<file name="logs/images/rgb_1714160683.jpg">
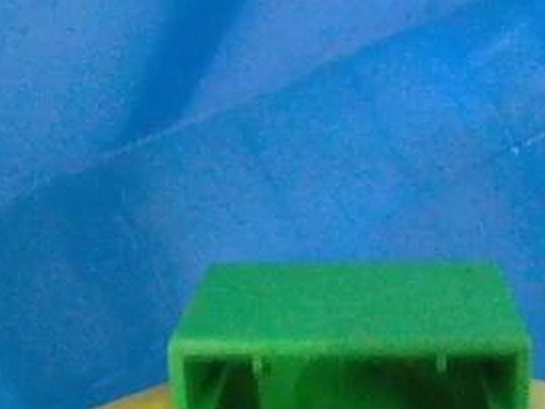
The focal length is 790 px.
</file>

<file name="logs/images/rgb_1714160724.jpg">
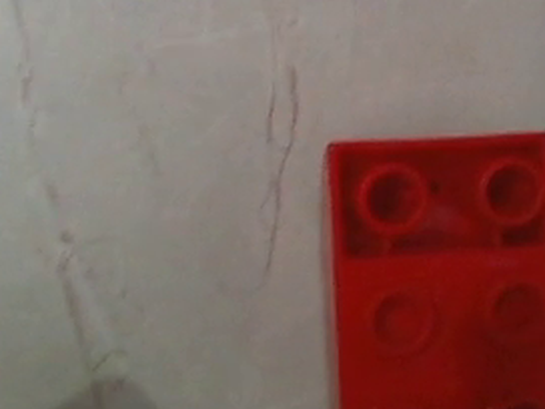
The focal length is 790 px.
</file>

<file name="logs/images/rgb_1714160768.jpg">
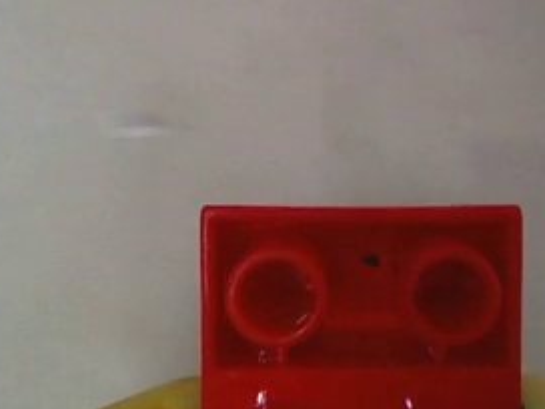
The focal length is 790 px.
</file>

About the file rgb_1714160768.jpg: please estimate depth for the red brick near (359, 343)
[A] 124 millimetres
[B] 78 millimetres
[B] 78 millimetres
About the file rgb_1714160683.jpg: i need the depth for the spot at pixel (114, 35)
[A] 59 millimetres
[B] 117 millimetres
[B] 117 millimetres
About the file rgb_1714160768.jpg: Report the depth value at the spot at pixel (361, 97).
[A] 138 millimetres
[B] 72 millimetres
[A] 138 millimetres
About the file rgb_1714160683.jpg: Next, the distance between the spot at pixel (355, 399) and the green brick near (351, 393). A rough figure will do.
1 millimetre
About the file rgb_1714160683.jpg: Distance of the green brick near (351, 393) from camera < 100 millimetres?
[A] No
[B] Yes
[B] Yes
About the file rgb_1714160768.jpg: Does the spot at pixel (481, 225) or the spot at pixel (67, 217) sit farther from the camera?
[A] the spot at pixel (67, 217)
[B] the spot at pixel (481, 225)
[A] the spot at pixel (67, 217)
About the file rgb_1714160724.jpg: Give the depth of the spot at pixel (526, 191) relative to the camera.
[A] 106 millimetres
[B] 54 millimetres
[A] 106 millimetres
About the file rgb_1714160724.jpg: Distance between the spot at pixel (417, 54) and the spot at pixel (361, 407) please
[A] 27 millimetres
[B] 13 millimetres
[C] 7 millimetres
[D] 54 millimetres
[D] 54 millimetres
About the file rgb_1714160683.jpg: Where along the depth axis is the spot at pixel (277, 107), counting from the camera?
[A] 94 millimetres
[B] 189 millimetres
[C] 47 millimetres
[B] 189 millimetres
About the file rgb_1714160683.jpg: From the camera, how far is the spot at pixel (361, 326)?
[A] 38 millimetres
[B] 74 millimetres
[B] 74 millimetres
